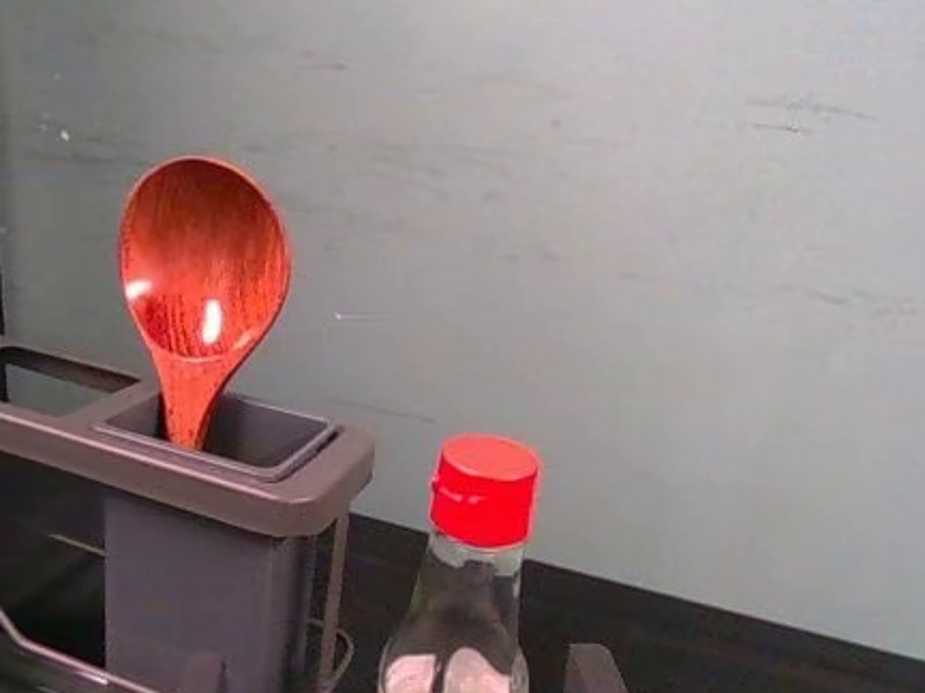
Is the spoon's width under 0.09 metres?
yes
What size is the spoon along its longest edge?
around 0.092 metres
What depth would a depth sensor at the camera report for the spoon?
0.282 metres.
